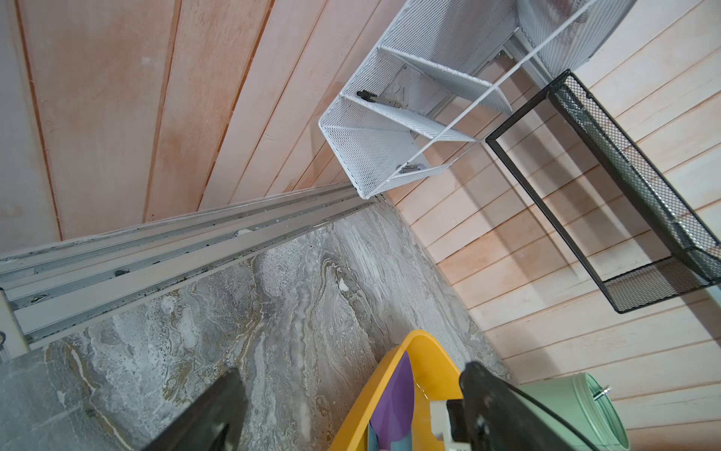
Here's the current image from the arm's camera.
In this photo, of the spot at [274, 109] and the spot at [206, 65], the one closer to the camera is the spot at [206, 65].
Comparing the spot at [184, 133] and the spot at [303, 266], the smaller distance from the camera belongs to the spot at [184, 133].
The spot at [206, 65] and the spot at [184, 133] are 72mm apart.
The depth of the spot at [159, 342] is 237mm.
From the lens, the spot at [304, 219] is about 443mm away.
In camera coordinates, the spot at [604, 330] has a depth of 512mm.
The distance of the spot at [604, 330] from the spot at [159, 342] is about 750mm.
